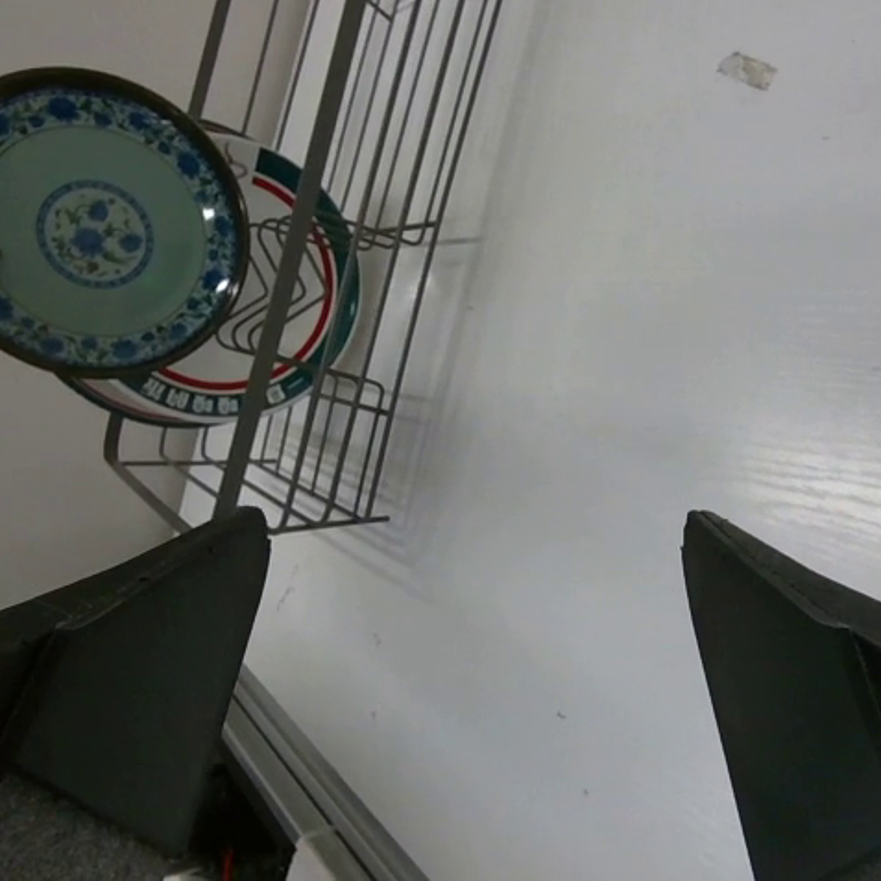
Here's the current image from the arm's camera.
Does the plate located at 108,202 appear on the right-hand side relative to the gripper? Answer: no
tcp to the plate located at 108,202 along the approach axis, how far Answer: about 24.7cm
